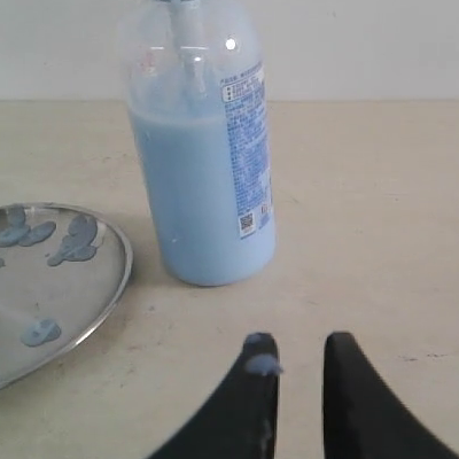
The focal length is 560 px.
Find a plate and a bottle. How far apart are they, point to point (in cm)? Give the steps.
Plate: at (26, 293), depth ≈ 39.4 cm
Bottle: at (187, 44), depth ≈ 31.9 cm
Difference in the image plane ≈ 19.6 cm
Depth difference = 39.4 - 31.9 = 7.5 cm
Straight-line distance = √(difference in the image plane² + depth difference²) = √(19.6² + 7.5²) = 21.0 cm
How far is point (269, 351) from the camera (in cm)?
10.6
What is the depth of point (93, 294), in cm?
38.7
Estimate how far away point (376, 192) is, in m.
0.50
